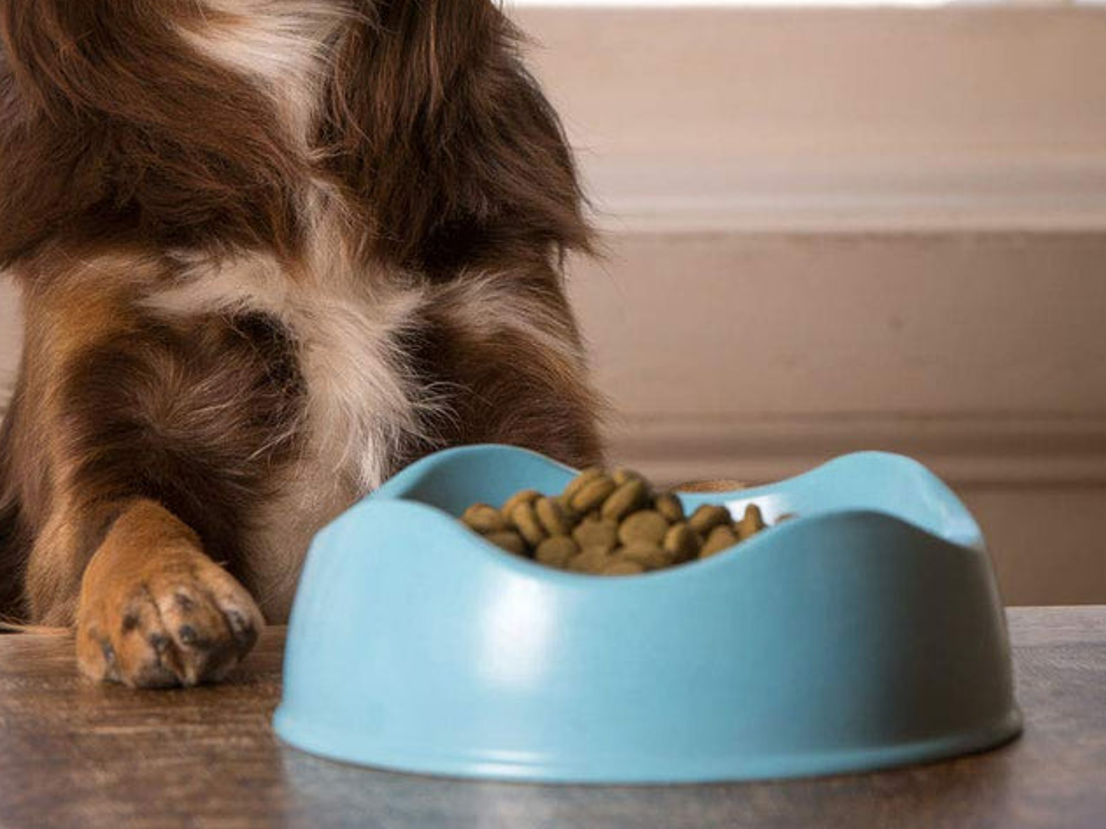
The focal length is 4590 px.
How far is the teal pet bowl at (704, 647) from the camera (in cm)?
127.4
